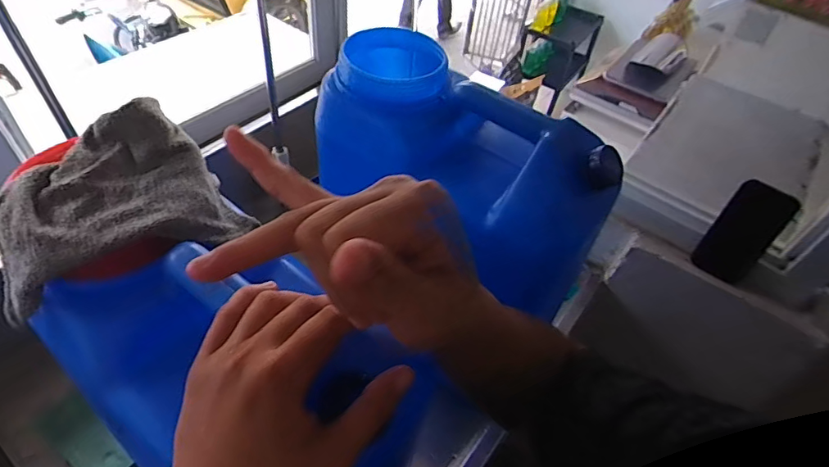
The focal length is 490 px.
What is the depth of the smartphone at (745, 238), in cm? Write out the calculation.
Edges: (778, 189), (713, 276)
Real size across the view ≈ 16.1 cm
Size in the image = √((778 - 713)² + (276 - 189)²) = 109 px
Distance = focal length × real size / size in the image = 490 × 16.1 / 109 = 72.4 cm
